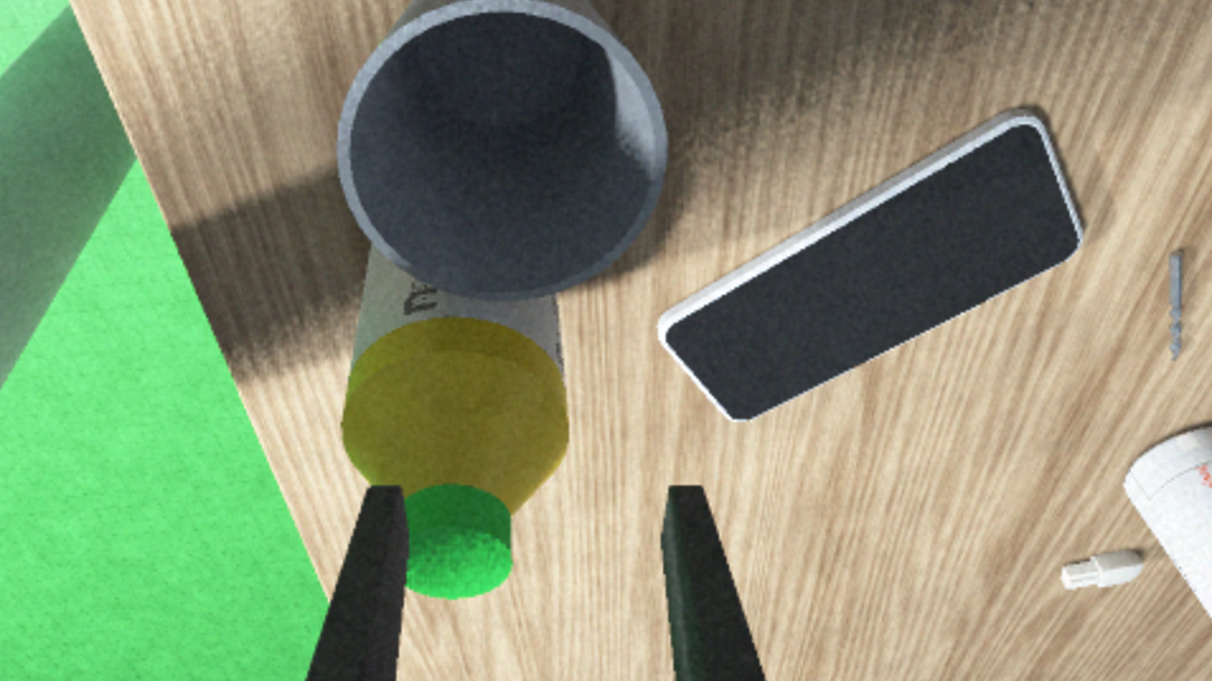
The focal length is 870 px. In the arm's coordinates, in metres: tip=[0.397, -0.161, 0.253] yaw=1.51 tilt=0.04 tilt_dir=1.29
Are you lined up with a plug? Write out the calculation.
Plug: at (1104, 570)
Going straight down, the gripper lands at: (511, 36)
Offset right in the image ≈ 0.305 m
Offset up in the image ≈ -0.277 m
Image right, in the arm's axes = (cos(yaw), sin(yaw)) = (cos(1.51), sin(1.51)) = (0.061, 0.998)
Image up, in the arm's axes = (-sin(yaw), cos(yaw)) = (-0.998, 0.061)
Move = offset right × image right + offset up × image up = 0.305 × (0.061, 0.998) + (-0.277) × (-0.998, 0.061) = (0.295, 0.287) m
Target = tip + move = (0.397, -0.161) + (0.295, 0.287) = (0.692, 0.126) m
Length of the move = √(0.295² + 0.287²) = 0.412 m
Lined up (within 0.02 m)? 0.412 ≥ 0.02, so no
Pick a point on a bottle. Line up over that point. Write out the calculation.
Bottle: at (456, 420)
Going straight down, the gripper lands at: (511, 36)
Offset right in the image ≈ -0.017 m
Offset up in the image ≈ -0.052 m
Image right, in the arm's axes = (cos(yaw), sin(yaw)) = (cos(1.51), sin(1.51)) = (0.061, 0.998)
Image up, in the arm's axes = (-sin(yaw), cos(yaw)) = (-0.998, 0.061)
Move = offset right × image right + offset up × image up = -0.017 × (0.061, 0.998) + (-0.052) × (-0.998, 0.061) = (0.051, -0.020) m
Target = tip + move = (0.397, -0.161) + (0.051, -0.020) = (0.448, -0.181) m
Length of the move = √(0.051² + (-0.020)²) = 0.055 m
Lined up already (within 0.02 m)? 0.055 ≥ 0.02, so no
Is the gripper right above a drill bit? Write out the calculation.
Drill bit: at (1175, 301)
Going straight down, the gripper lands at: (511, 36)
Offset right in the image ≈ 0.257 m
Offset up in the image ≈ -0.106 m
Image right, in the arm's axes = (cos(yaw), sin(yaw)) = (cos(1.51), sin(1.51)) = (0.061, 0.998)
Image up, in the arm's axes = (-sin(yaw), cos(yaw)) = (-0.998, 0.061)
Move = offset right × image right + offset up × image up = 0.257 × (0.061, 0.998) + (-0.106) × (-0.998, 0.061) = (0.121, 0.250) m
Target = tip + move = (0.397, -0.161) + (0.121, 0.250) = (0.518, 0.089) m
Length of the move = √(0.121² + 0.250²) = 0.278 m
Lined up (within 0.02 m)? 0.278 ≥ 0.02, so no
